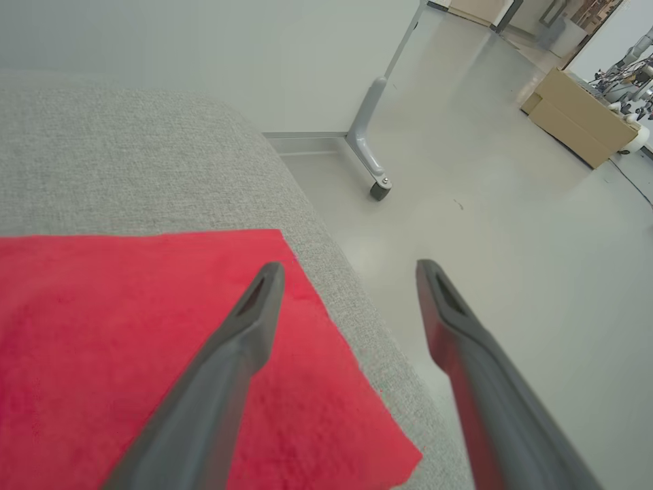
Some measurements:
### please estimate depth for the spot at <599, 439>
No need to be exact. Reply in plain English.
It's about 0.8 meters away.

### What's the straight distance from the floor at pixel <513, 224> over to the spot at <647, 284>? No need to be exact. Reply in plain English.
The distance is about 0.7 meters.

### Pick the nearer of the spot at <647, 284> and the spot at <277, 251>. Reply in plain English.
The spot at <277, 251> is in front.

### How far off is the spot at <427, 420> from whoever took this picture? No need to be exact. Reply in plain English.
The spot at <427, 420> sits about 0.2 meters away.

